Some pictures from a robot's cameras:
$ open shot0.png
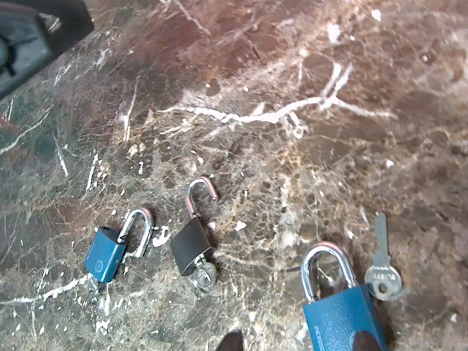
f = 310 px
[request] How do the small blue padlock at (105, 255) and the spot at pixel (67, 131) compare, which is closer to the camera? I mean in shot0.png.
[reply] The small blue padlock at (105, 255).
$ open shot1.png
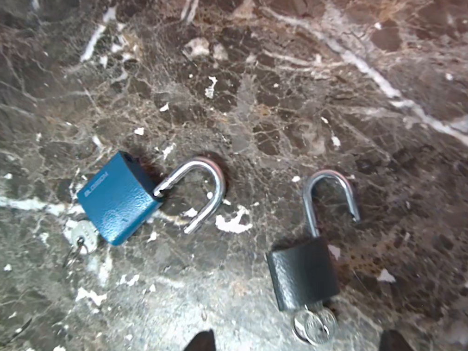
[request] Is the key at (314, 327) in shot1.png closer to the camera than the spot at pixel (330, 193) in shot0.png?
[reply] Yes.
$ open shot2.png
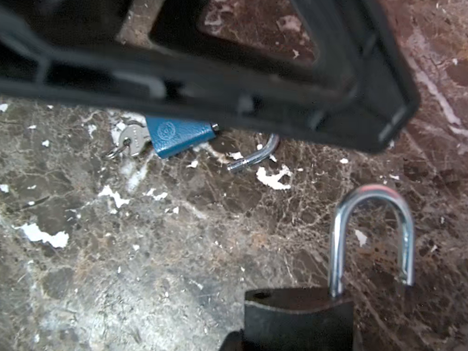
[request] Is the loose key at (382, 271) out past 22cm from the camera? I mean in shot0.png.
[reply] No.
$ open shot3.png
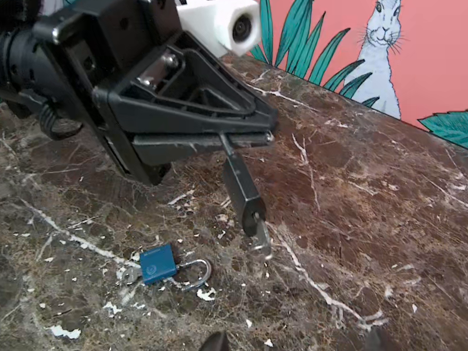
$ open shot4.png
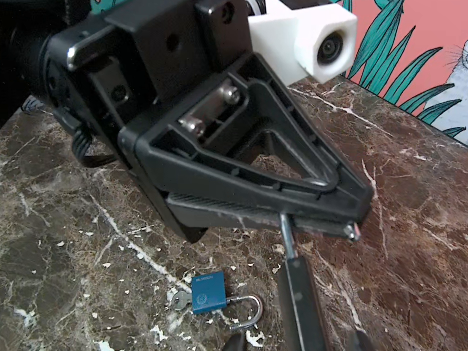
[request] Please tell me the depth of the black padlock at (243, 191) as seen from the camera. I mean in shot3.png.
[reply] 14cm.
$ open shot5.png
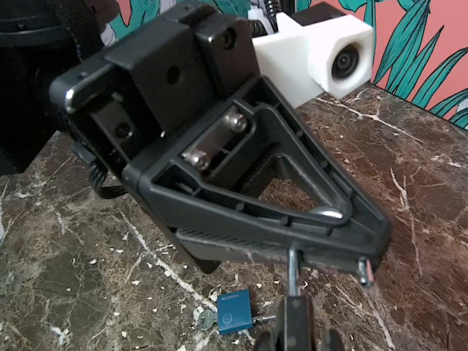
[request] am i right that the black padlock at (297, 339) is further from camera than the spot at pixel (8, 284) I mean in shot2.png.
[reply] No.
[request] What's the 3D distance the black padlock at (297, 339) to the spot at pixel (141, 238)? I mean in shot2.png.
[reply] 13cm.
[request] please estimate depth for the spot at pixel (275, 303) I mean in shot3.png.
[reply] 34cm.
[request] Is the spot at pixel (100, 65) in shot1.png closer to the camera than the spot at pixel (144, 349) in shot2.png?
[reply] No.
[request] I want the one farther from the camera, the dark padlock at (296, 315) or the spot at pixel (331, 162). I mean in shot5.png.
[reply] The spot at pixel (331, 162).
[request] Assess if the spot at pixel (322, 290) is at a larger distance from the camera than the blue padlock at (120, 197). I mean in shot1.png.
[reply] No.
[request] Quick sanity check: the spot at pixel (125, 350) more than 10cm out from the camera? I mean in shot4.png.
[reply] Yes.
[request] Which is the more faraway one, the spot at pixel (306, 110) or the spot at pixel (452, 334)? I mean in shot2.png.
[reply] The spot at pixel (452, 334).
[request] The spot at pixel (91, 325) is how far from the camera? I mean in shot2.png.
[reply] 18cm.
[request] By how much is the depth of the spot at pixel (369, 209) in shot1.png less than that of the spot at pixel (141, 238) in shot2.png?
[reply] 4cm.
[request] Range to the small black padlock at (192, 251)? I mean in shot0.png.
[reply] 24cm.
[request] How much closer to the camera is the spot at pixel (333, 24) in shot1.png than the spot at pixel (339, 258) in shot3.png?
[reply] 20cm.
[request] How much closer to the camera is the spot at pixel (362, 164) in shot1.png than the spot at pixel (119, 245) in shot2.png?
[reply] 4cm.
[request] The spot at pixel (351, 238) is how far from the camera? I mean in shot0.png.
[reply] 17cm.
